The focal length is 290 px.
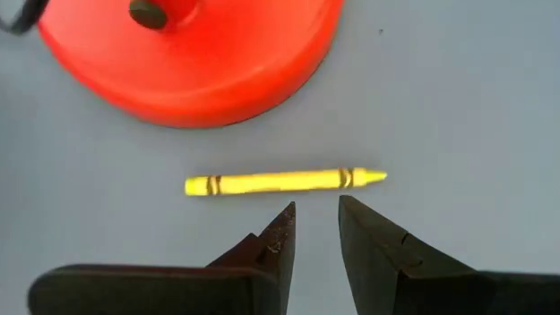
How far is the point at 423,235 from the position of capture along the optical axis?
0.441 ft

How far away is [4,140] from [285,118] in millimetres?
139

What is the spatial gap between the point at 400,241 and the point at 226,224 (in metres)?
0.087

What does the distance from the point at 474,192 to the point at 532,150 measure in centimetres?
3.7

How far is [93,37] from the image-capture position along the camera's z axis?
0.406 feet

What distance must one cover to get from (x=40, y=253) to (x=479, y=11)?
251 millimetres

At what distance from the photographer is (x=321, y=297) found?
131 mm

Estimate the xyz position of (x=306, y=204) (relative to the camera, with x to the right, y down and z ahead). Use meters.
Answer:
(0.013, 0.022, 0.137)

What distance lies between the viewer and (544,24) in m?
0.151

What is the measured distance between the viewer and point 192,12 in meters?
0.123

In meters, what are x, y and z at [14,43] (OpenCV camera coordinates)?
(-0.138, -0.060, 0.152)

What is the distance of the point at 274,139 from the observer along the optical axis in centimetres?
14.2

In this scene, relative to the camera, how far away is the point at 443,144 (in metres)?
0.141

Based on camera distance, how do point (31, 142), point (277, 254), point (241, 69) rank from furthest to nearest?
point (31, 142) → point (241, 69) → point (277, 254)

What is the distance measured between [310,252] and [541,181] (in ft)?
0.385

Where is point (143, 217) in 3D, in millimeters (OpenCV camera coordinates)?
(-64, 28, 137)

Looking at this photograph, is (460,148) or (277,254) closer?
(277,254)

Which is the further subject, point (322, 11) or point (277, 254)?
point (322, 11)

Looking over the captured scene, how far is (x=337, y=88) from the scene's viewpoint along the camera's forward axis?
146mm

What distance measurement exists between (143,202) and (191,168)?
0.090 ft

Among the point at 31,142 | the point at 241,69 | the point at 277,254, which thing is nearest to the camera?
the point at 277,254

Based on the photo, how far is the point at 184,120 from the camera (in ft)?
0.413

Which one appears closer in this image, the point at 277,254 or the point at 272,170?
the point at 277,254
